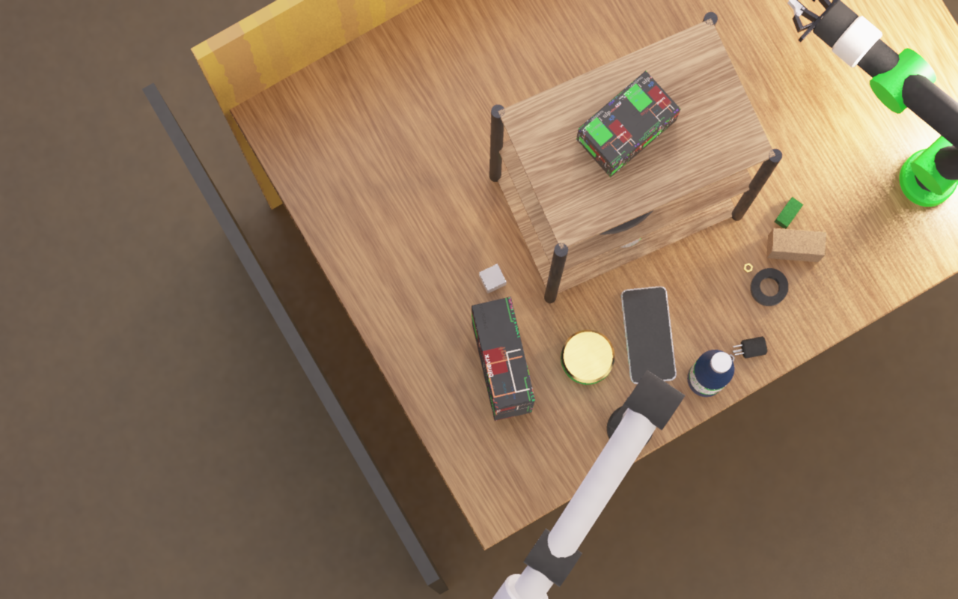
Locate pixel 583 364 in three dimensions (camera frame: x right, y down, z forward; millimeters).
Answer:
(165, 102, 3564)

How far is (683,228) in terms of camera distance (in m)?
3.622

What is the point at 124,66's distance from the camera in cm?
455.9

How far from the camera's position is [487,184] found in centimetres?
364.0

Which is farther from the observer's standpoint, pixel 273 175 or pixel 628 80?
pixel 273 175

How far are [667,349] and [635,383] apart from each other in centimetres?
7.5

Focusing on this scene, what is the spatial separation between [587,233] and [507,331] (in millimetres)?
301

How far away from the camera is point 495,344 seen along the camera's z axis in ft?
11.130

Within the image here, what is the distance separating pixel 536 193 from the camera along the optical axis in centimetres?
316.0

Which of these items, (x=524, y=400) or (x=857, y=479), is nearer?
(x=524, y=400)

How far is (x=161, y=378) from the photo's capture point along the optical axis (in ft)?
14.664

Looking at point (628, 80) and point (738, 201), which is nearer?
point (628, 80)

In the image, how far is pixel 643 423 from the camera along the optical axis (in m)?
2.928

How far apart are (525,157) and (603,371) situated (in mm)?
521

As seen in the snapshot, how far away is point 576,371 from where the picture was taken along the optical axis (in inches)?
140.25

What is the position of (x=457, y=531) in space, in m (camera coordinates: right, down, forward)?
(-0.042, 0.457, 4.428)

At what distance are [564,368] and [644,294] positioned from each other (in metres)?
0.178
